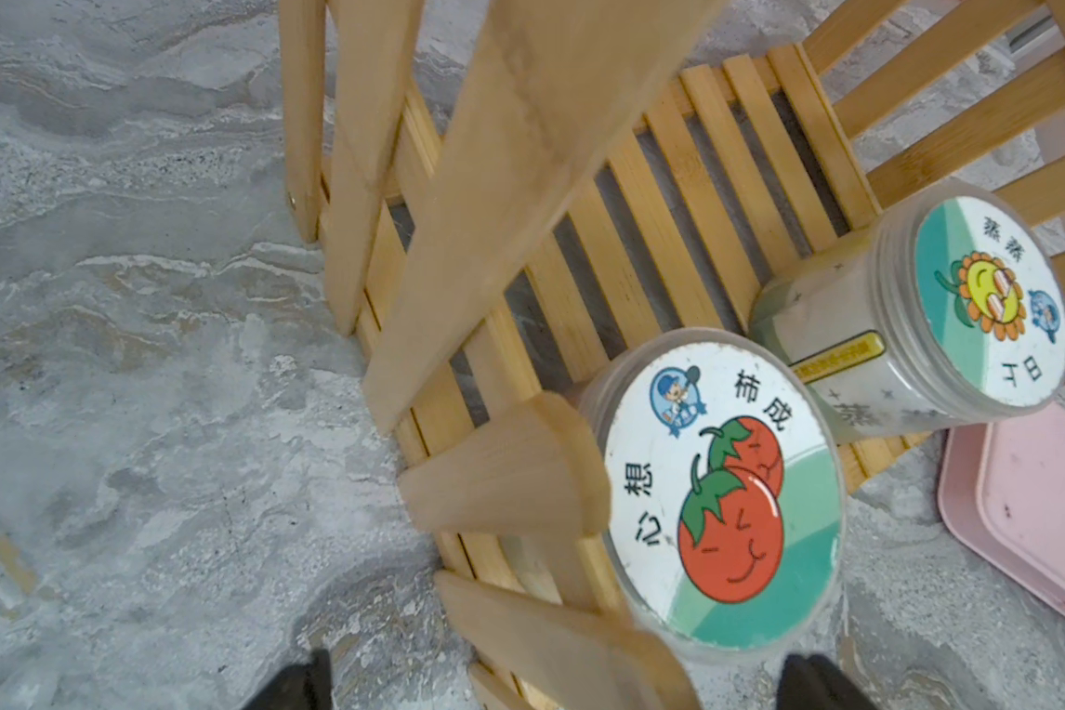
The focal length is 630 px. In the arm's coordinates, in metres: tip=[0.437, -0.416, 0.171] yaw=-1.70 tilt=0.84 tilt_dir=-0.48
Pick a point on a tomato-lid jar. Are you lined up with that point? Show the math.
Tomato-lid jar: pixel (722, 491)
Spot straight below the gripper: (410, 596)
Offset right in the picture ~ 0.065 m
Offset up in the picture ~ 0.030 m
Picture right, in the arm's axes = (cos(yaw), sin(yaw)) = (cos(-1.70), sin(-1.70)) = (-0.129, -0.992)
Picture up, in the arm's axes = (-sin(yaw), cos(yaw)) = (0.992, -0.129)
Move = offset right * picture right + offset up * picture up = 0.065 * (-0.129, -0.992) + 0.030 * (0.992, -0.129) = (0.021, -0.068) m
New position = tip + move = (0.437, -0.416) + (0.021, -0.068) = (0.458, -0.484) m
Distance to move = sqrt(0.021**2 + (-0.068)**2) = 0.071 m
Lined up (within 0.02 m)? 0.071 >= 0.02, so no
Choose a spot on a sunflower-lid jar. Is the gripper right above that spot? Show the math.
Sunflower-lid jar: pixel (981, 297)
Spot straight below the gripper: (410, 596)
Offset right in the picture ~ 0.173 m
Offset up in the picture ~ 0.092 m
Picture right, in the arm's axes = (cos(yaw), sin(yaw)) = (cos(-1.70), sin(-1.70)) = (-0.129, -0.992)
Picture up, in the arm's axes = (-sin(yaw), cos(yaw)) = (0.992, -0.129)
Move = offset right * picture right + offset up * picture up = 0.173 * (-0.129, -0.992) + 0.092 * (0.992, -0.129) = (0.069, -0.183) m
New position = tip + move = (0.437, -0.416) + (0.069, -0.183) = (0.506, -0.599) m
Distance to move = sqrt(0.069**2 + (-0.183)**2) = 0.196 m
Lined up (within 0.02 m)? 0.196 >= 0.02, so no
